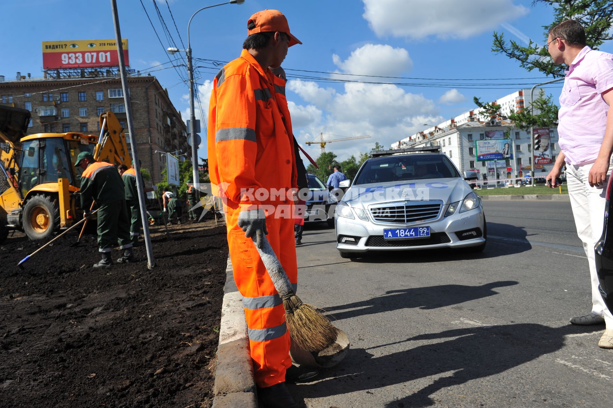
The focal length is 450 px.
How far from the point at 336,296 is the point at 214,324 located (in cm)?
137

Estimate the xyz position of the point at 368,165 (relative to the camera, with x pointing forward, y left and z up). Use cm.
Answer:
(779, -107, 65)

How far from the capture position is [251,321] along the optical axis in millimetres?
2330

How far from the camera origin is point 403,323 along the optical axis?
3502 millimetres

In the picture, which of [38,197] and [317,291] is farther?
[38,197]

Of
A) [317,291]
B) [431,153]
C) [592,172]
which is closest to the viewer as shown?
[592,172]

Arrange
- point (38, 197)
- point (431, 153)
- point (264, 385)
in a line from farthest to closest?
point (38, 197) > point (431, 153) > point (264, 385)

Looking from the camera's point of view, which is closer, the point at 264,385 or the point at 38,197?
the point at 264,385

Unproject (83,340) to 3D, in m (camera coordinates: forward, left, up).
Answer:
(3.39, 1.67, -1.02)

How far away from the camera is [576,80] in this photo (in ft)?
9.86

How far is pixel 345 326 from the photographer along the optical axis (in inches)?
139

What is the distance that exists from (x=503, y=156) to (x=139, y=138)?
55.2m

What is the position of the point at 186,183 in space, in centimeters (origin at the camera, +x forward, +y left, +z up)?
(2719, 719, 123)

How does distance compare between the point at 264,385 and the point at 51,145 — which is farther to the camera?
the point at 51,145

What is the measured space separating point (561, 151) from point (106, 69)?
2939 inches

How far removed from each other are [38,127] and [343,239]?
249 ft

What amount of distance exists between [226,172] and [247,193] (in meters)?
0.14

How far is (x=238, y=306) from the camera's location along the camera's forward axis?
3654 millimetres

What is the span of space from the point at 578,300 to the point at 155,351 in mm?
3370

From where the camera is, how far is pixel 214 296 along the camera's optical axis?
182 inches

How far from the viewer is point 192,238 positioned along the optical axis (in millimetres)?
11570

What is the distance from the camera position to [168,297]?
4742 mm

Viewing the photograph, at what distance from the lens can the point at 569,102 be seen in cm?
309
